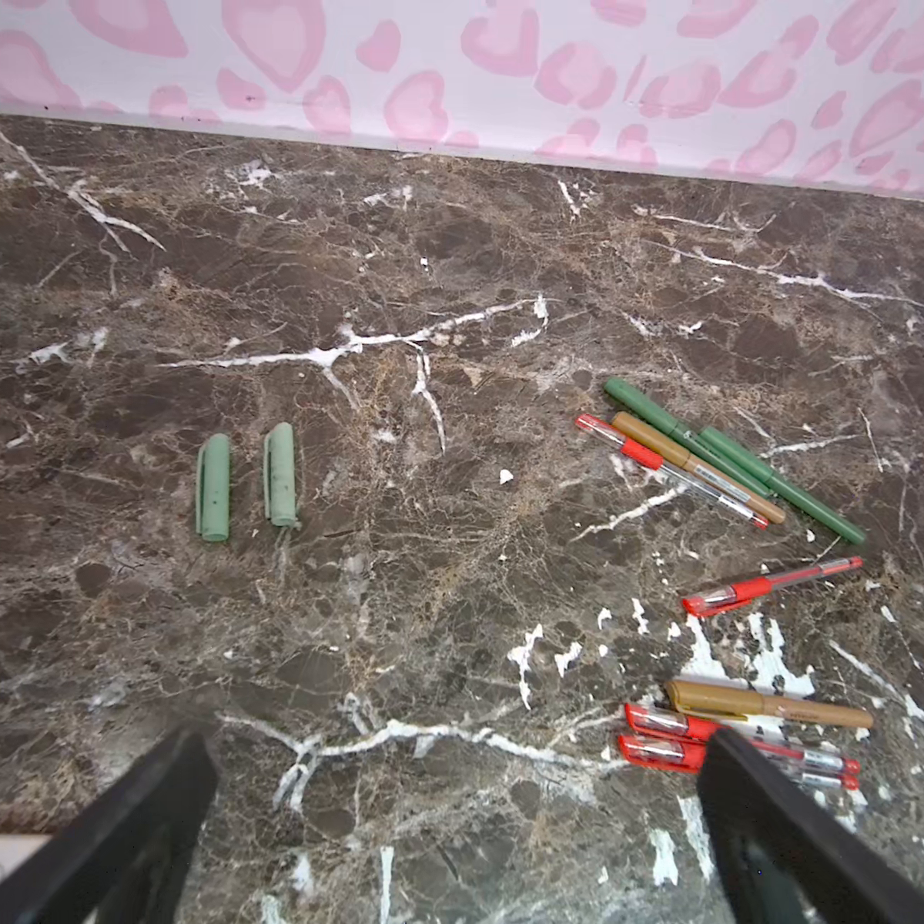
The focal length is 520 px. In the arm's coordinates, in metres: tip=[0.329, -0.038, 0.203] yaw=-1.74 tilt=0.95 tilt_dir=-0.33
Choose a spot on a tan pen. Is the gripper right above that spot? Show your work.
Tan pen: at (625, 421)
Going straight down, the gripper lands at: (371, 742)
Gap right in the picture ≈ 0.167 m
Gap up in the picture ≈ 0.189 m
Picture right, in the arm's axes = (cos(yaw), sin(yaw)) = (cos(-1.74), sin(-1.74)) = (-0.168, -0.986)
Picture up, in the arm's axes = (-sin(yaw), cos(yaw)) = (0.986, -0.168)
Move = gap right · picture right + gap up · picture up = 0.167 · (-0.168, -0.986) + 0.189 · (0.986, -0.168) = (0.158, -0.196) m
New position = tip + move = (0.329, -0.038) + (0.158, -0.196) = (0.487, -0.234) m
Length of the move = √(0.158² + (-0.196)²) = 0.252 m
Lined up (within 0.02 m)? 0.252 ≥ 0.02, so no
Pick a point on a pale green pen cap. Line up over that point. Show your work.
Pale green pen cap: at (215, 456)
Going straight down, the gripper lands at: (371, 742)
Gap right in the picture ≈ -0.098 m
Gap up in the picture ≈ 0.138 m
Picture right, in the arm's axes = (cos(yaw), sin(yaw)) = (cos(-1.74), sin(-1.74)) = (-0.168, -0.986)
Picture up, in the arm's axes = (-sin(yaw), cos(yaw)) = (0.986, -0.168)
Move = gap right · picture right + gap up · picture up = -0.098 · (-0.168, -0.986) + 0.138 · (0.986, -0.168) = (0.153, 0.073) m
New position = tip + move = (0.329, -0.038) + (0.153, 0.073) = (0.482, 0.035) m
Length of the move = √(0.153² + 0.073²) = 0.170 m
Lined up before the move (within 0.02 m)? 0.170 ≥ 0.02, so no
